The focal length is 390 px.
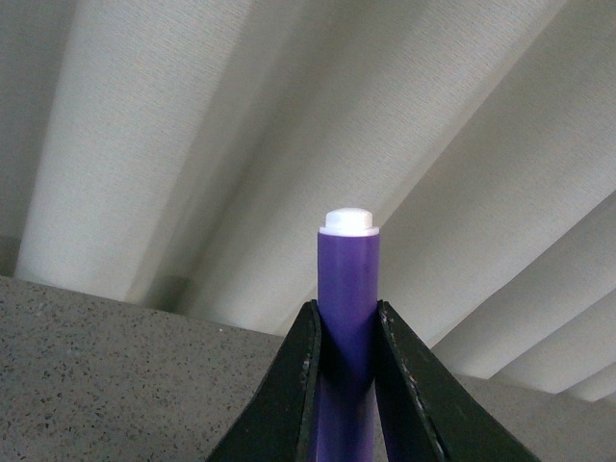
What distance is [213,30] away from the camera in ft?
0.584

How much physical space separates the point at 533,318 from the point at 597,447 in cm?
25.2

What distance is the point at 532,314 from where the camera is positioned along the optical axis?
420 mm

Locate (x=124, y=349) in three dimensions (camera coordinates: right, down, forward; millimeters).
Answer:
(-122, 75, 253)

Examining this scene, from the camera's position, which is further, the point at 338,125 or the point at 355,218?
the point at 338,125

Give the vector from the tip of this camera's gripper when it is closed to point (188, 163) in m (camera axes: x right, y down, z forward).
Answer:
(-0.078, -0.064, 0.121)

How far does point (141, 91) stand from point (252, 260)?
151mm

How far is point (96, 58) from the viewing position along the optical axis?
18.9 cm

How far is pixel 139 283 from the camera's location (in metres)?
0.283

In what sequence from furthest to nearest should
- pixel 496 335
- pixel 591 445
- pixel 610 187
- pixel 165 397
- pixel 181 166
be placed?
pixel 591 445 → pixel 496 335 → pixel 610 187 → pixel 165 397 → pixel 181 166

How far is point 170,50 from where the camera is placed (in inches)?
7.14

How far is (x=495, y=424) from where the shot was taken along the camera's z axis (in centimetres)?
6.1

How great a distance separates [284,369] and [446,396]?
0.029 metres

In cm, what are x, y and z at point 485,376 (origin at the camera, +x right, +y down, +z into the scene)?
(22.7, 17.9, 48.6)

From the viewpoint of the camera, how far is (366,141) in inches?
9.52

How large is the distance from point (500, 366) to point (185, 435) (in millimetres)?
400

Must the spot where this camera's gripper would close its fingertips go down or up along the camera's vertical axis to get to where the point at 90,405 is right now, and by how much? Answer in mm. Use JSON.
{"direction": "down", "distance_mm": 75}

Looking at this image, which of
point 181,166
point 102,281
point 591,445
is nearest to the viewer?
point 181,166

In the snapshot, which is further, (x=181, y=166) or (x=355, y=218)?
(x=181, y=166)

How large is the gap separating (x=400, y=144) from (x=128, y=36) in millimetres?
158

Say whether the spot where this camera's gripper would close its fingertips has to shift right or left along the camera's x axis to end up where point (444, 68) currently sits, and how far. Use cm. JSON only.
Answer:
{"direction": "right", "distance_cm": 6.7}

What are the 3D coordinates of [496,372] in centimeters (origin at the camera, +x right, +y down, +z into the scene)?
(24.0, 17.3, 48.6)

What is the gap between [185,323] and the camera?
0.299 metres

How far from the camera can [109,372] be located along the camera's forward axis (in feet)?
0.776

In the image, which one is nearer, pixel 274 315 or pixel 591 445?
pixel 274 315

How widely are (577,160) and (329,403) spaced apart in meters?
0.296

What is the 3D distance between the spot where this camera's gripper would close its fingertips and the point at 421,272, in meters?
0.275
